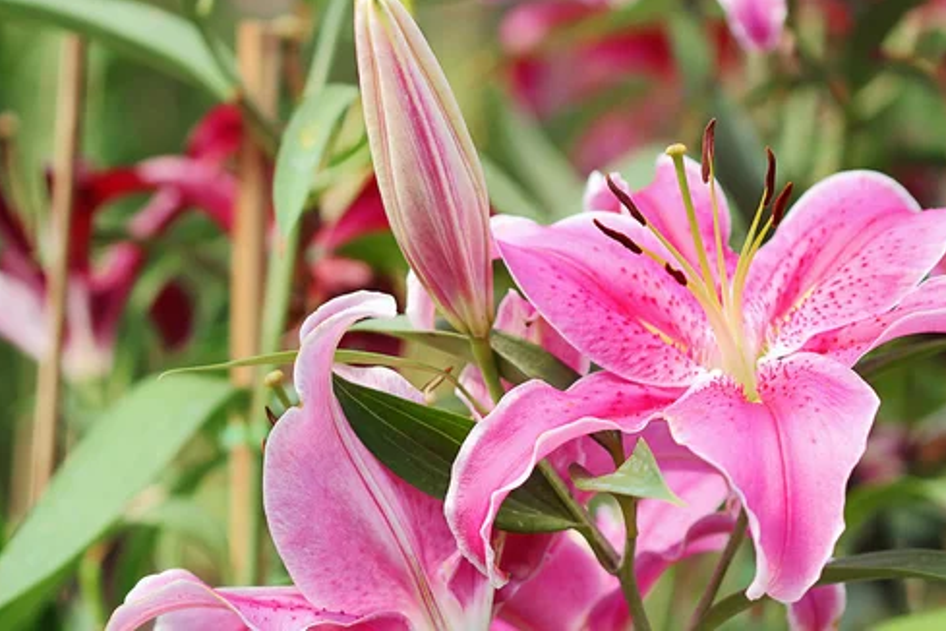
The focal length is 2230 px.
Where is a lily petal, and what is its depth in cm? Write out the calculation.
Pixel: (351, 494)
Opposite edges: (304, 324), (385, 610)
Apparent size = √((385 − 304)² + (610 − 324)²) = 297 px
Actual size ≈ 8.0 cm
Depth = focal length × actual size / apparent size = 2230 × 8.0 / 297 = 60.1 cm
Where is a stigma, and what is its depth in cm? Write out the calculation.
Pixel: (710, 258)
Opposite edges: (679, 144), (749, 399)
Apparent size = √((749 − 679)² + (399 − 144)²) = 264 px
Actual size ≈ 7.6 cm
Depth = focal length × actual size / apparent size = 2230 × 7.6 / 264 = 64.2 cm
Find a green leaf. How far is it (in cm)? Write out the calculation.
Pixel: (295, 355)
Opposite edges: (161, 374), (436, 368)
Apparent size = √((436 − 161)² + (374 − 368)²) = 275 px
Actual size ≈ 7.6 cm
Depth = focal length × actual size / apparent size = 2230 × 7.6 / 275 = 61.6 cm
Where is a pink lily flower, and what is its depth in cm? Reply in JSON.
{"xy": [747, 343], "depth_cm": 65.1}
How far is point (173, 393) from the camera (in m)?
0.817
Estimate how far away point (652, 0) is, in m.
1.133
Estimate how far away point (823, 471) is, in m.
0.573
